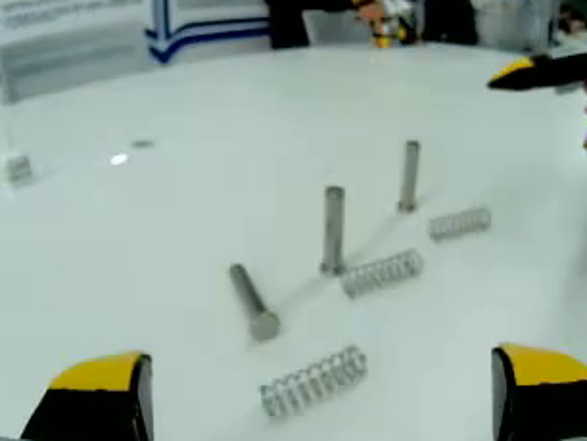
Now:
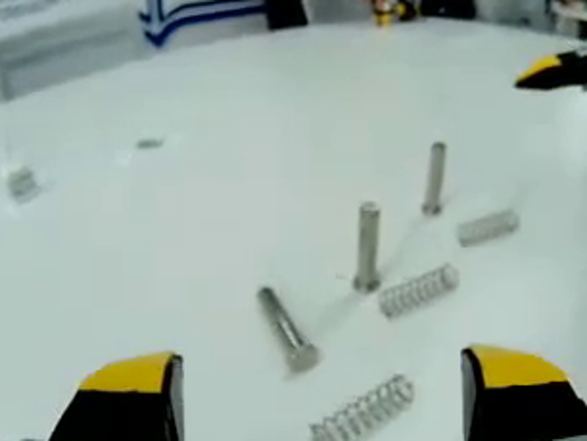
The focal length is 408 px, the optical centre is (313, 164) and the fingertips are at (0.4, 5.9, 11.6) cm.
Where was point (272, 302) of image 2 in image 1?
[242, 278]
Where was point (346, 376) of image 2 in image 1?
[305, 348]
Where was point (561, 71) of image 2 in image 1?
[533, 73]
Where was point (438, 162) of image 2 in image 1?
[412, 160]
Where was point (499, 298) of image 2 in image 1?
[470, 288]
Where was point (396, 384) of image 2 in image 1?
[349, 355]
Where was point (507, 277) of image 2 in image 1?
[479, 269]
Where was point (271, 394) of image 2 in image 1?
[234, 362]
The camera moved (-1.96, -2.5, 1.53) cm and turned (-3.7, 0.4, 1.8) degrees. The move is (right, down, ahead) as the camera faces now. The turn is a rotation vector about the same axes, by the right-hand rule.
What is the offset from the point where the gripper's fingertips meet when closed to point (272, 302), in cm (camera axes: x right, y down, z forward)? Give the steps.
Same point in image 1: (242, 278)
Lens distortion: small
Without the rotation = (242, 278) rotated by (3.7, -0.4, -1.8) degrees = (243, 252)
Parallax in y = 252 - 302 = -50 px
Pixels from centre = 252 - 164 = 88 px
Depth = (focal length · move down - pixels from centre · move ahead) / parallax = (408 · (-2.5) - 88 · 1.53) / (-50) = (-1020 - 134.64) / (-50) = -1154.64 / (-50) = 23.1 cm
Right of the camera ≈ -2.4 cm
Down from the camera ≈ 8.2 cm
Offset = (right, down, depth) - fingertips = (-2.4, 8.2, 23.1) - (0.4, 5.9, 11.6) = (-2.8, 2.3, 11.5) cm
Is that point where the fingertips would close? no
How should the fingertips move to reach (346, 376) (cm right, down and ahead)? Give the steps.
Same point in image 1: (305, 348)
Lens distortion: too large to triangulate
Depth ≈ 18.7 cm
Right of the camera ≈ 1.7 cm
Down from the camera ≈ 10.8 cm
Offset = (right, down, depth) - fingertips = (1.7, 10.8, 18.7) - (0.4, 5.9, 11.6) = (1.3, 4.9, 7.1) cm
Is that point where the fingertips would close? no
